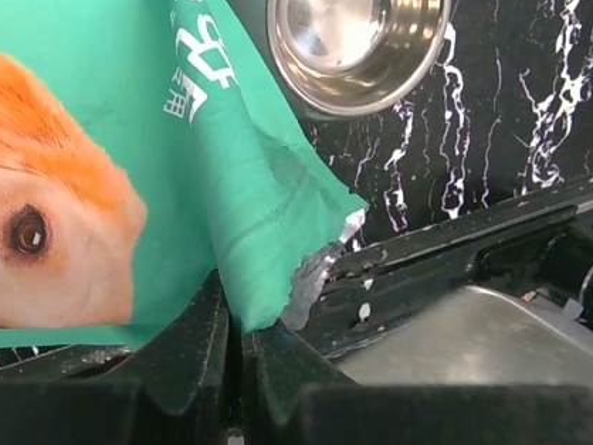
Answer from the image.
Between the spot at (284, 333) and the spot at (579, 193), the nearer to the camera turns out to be the spot at (284, 333).
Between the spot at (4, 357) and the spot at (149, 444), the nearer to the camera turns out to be the spot at (149, 444).
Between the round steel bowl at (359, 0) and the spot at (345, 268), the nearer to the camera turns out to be the round steel bowl at (359, 0).
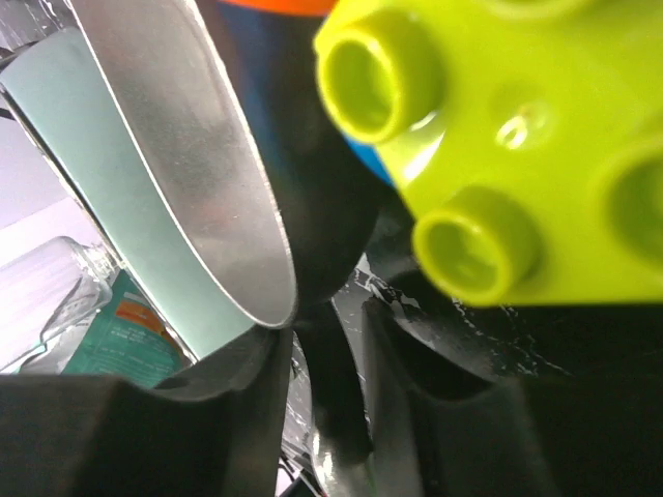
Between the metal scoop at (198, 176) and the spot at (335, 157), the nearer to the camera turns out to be the spot at (335, 157).
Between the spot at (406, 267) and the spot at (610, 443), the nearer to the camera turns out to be the spot at (610, 443).
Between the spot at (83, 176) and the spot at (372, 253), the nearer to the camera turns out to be the spot at (372, 253).
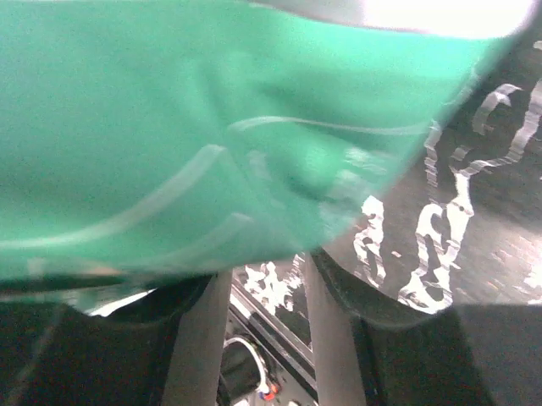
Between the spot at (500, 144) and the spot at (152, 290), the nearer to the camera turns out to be the spot at (152, 290).
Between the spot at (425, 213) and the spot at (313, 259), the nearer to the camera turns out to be the spot at (313, 259).
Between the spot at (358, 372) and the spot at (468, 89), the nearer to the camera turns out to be the spot at (358, 372).
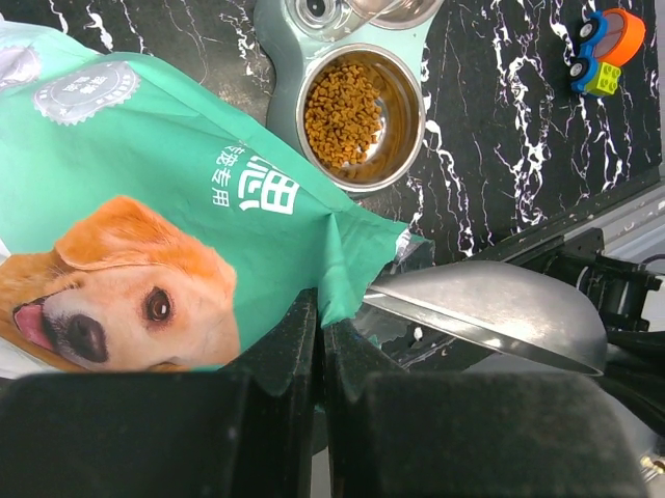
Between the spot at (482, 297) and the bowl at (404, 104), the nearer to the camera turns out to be the spot at (482, 297).
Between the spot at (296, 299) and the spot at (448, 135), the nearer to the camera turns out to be the spot at (296, 299).
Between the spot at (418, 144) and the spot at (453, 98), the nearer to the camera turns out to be the spot at (418, 144).
